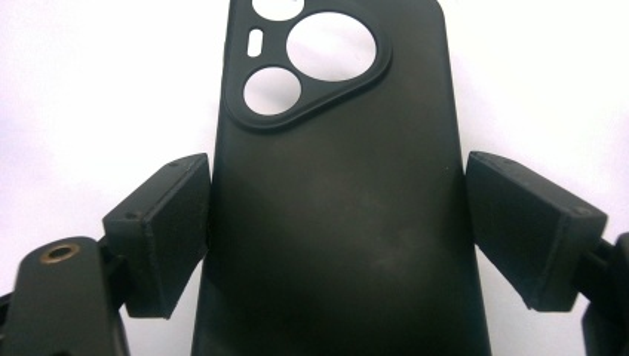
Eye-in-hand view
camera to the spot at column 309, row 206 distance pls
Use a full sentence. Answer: Looking through the camera, the spot at column 309, row 206 is about 0.095 m away.
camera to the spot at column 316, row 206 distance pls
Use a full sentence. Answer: Looking through the camera, the spot at column 316, row 206 is about 0.095 m away.
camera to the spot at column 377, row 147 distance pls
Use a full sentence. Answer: Looking through the camera, the spot at column 377, row 147 is about 0.100 m away.
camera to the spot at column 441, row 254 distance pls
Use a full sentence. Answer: Looking through the camera, the spot at column 441, row 254 is about 0.091 m away.
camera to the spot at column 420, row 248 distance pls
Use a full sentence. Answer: Looking through the camera, the spot at column 420, row 248 is about 0.091 m away.
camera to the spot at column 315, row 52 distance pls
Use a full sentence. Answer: Looking through the camera, the spot at column 315, row 52 is about 0.182 m away.
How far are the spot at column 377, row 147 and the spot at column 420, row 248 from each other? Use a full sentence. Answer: The spot at column 420, row 248 lies at a distance from the spot at column 377, row 147 of about 0.032 m.
